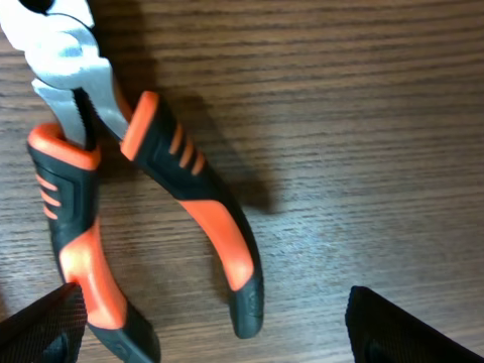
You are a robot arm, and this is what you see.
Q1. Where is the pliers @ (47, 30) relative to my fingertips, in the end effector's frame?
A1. Left by 3.7 cm, up by 7.1 cm, forward by 0.7 cm.

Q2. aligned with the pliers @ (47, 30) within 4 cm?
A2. No.

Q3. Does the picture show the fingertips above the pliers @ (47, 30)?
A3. No.

